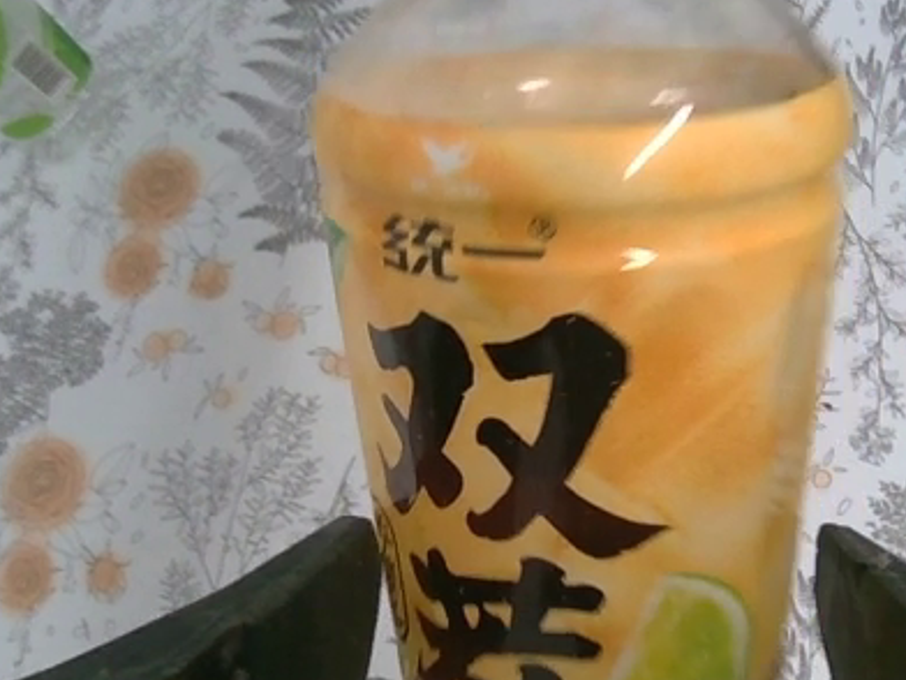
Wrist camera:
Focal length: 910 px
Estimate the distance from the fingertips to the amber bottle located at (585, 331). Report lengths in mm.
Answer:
Something like 67mm.
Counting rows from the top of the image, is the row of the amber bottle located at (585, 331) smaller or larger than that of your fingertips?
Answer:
The row number is smaller for the amber bottle located at (585, 331).
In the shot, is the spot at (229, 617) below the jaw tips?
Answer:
Yes.
